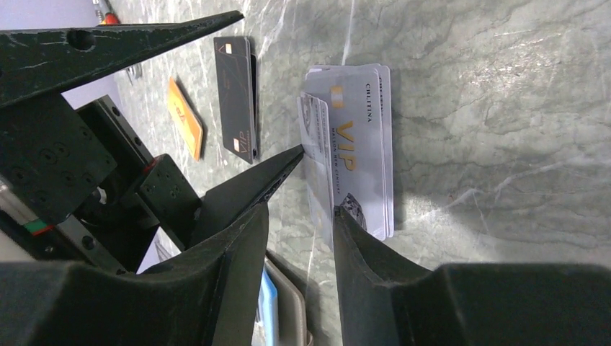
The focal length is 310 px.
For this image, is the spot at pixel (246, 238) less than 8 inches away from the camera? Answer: yes
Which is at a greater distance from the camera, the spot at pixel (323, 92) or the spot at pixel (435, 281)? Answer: the spot at pixel (323, 92)
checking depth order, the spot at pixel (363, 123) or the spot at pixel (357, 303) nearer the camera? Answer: the spot at pixel (357, 303)
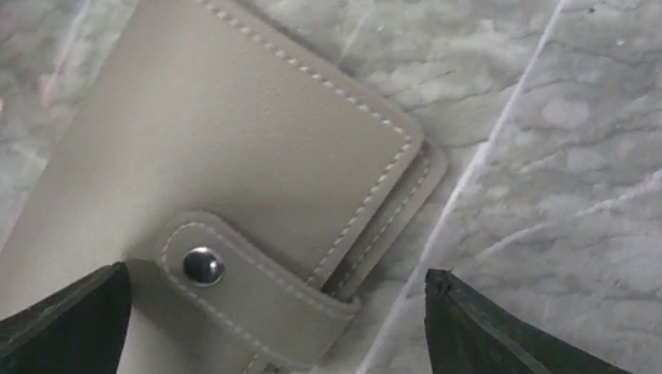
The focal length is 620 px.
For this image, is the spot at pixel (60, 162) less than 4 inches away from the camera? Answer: no
